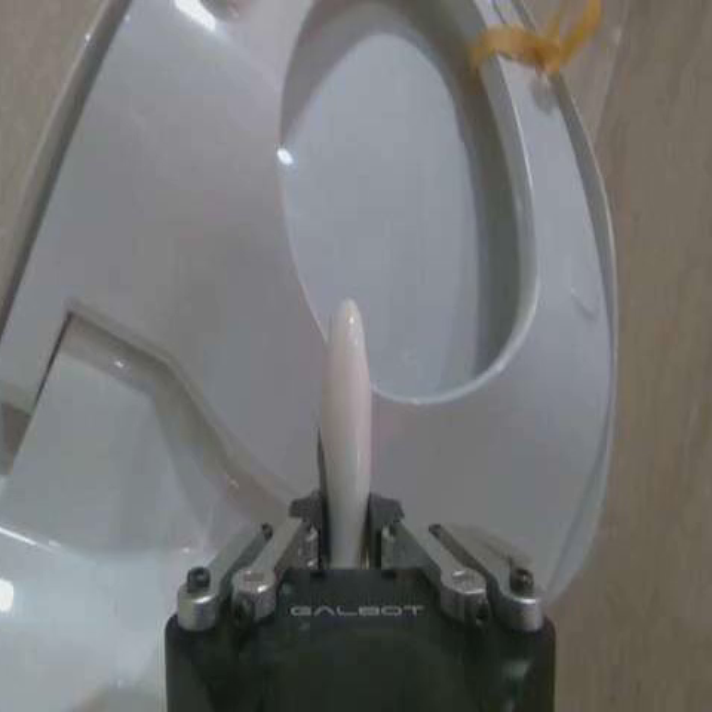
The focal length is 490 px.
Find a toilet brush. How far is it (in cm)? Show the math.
Pixel: (346, 393)
Opposite edges: (319, 433), (371, 433)
Apparent span = 371 − 319 = 52 px
Actual span ≈ 2.0 cm
Distance from the camera = focal length × actual span / apparent span = 490 × 2.0 / 52 = 18.8 cm
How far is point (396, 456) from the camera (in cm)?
32.4
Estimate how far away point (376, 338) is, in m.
0.377
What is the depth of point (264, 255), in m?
0.281
